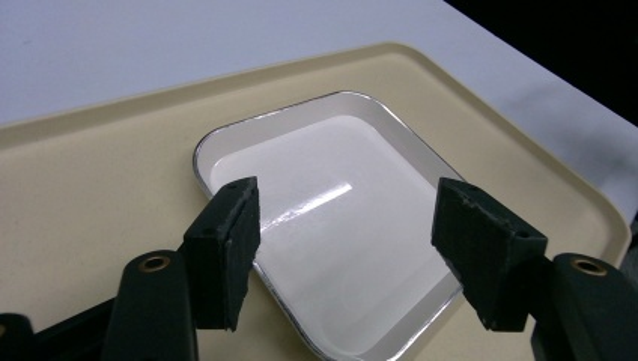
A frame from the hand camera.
I'm checking: the spot at 608,152 further than 80 cm from the camera?
(A) Yes
(B) No

(B) No

Can you see whether the spot at 387,250 or the spot at 157,56 is farther from the camera?
(A) the spot at 387,250
(B) the spot at 157,56

(B) the spot at 157,56

Pick the farther one: the dish seen at 331,218 or the spot at 379,95.
(A) the spot at 379,95
(B) the dish seen at 331,218

(A) the spot at 379,95

Give me the range from the camera to the spot at 447,197.
(A) 9 cm
(B) 17 cm

(A) 9 cm

Camera-to-spot at 417,235 range?
(A) 43 cm
(B) 21 cm
(C) 30 cm

(B) 21 cm

Is the spot at 91,292 less than 7 cm from the camera?
(A) No
(B) Yes

(A) No

